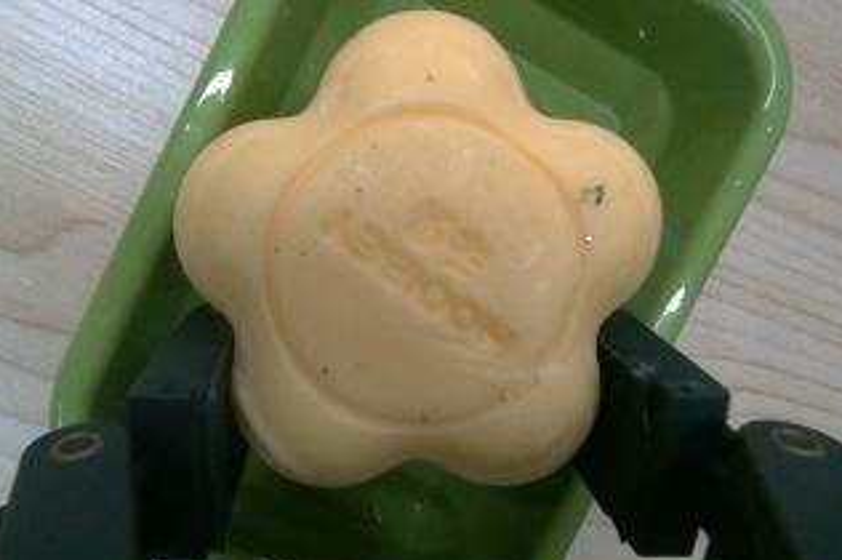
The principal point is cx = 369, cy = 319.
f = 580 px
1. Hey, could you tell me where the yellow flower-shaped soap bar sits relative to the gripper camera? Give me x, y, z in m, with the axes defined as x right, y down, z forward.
(0.006, -0.011, 0.069)
